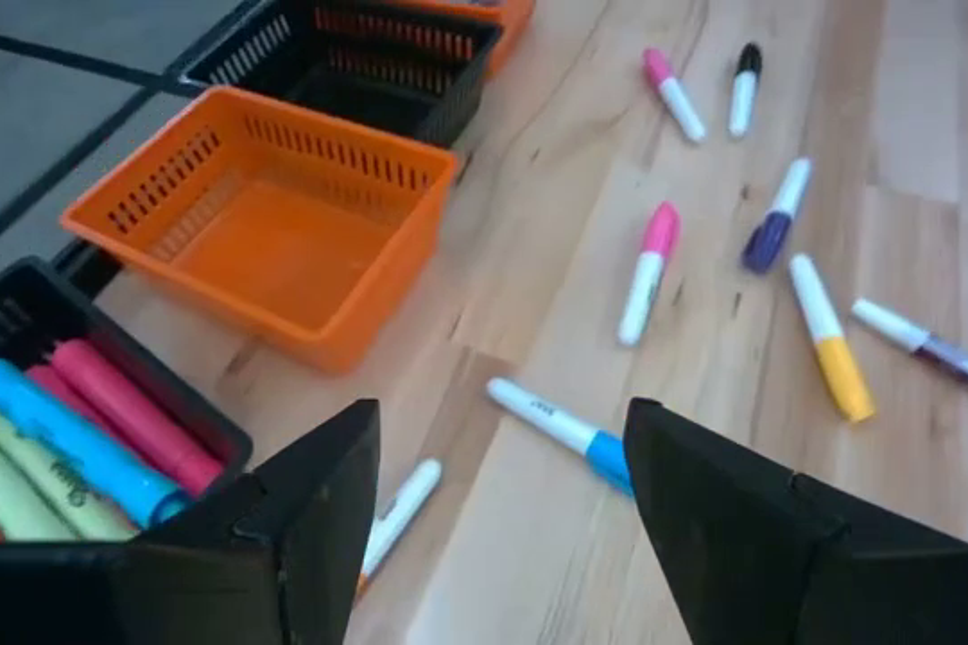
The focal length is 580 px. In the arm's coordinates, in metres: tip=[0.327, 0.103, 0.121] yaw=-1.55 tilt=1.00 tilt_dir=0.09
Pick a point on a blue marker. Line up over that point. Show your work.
Blue marker: at (149, 495)
Where the gripper would land: (525, 593)
Gap right in the image ≈ -0.129 m
Gap up in the image ≈ 0.026 m
Image right, in the arm's axes = (cos(yaw), sin(yaw)) = (cos(-1.55), sin(-1.55)) = (0.021, -1.000)
Image up, in the arm's axes = (-sin(yaw), cos(yaw)) = (1.000, 0.021)
Move = gap right × image right + gap up × image up = -0.129 × (0.021, -1.000) + 0.026 × (1.000, 0.021) = (0.023, 0.130) m
Target = tip + move = (0.327, 0.103) + (0.023, 0.130) = (0.350, 0.233) m
Length of the move = √(0.023² + 0.130²) = 0.132 m
Lined up to begin with (within 0.02 m)? 0.132 ≥ 0.02, so no
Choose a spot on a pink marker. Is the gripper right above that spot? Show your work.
Pink marker: at (662, 230)
Where the gripper would land: (525, 593)
Gap right in the image ≈ 0.082 m
Gap up in the image ≈ 0.164 m
Image right, in the arm's axes = (cos(yaw), sin(yaw)) = (cos(-1.55), sin(-1.55)) = (0.021, -1.000)
Image up, in the arm's axes = (-sin(yaw), cos(yaw)) = (1.000, 0.021)
Move = gap right × image right + gap up × image up = 0.082 × (0.021, -1.000) + 0.164 × (1.000, 0.021) = (0.166, -0.079) m
Target = tip + move = (0.327, 0.103) + (0.166, -0.079) = (0.493, 0.024) m
Length of the move = √(0.166² + (-0.079)²) = 0.184 m
Lined up (within 0.02 m)? 0.184 ≥ 0.02, so no
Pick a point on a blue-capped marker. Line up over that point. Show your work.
Blue-capped marker: at (590, 441)
Where the gripper would land: (525, 593)
Gap right in the image ≈ 0.031 m
Gap up in the image ≈ 0.053 m
Image right, in the arm's axes = (cos(yaw), sin(yaw)) = (cos(-1.55), sin(-1.55)) = (0.021, -1.000)
Image up, in the arm's axes = (-sin(yaw), cos(yaw)) = (1.000, 0.021)
Move = gap right × image right + gap up × image up = 0.031 × (0.021, -1.000) + 0.053 × (1.000, 0.021) = (0.054, -0.030) m
Target = tip + move = (0.327, 0.103) + (0.054, -0.030) = (0.381, 0.073) m
Length of the move = √(0.054² + (-0.030)²) = 0.062 m
Lined up to begin with (within 0.02 m)? 0.062 ≥ 0.02, so no
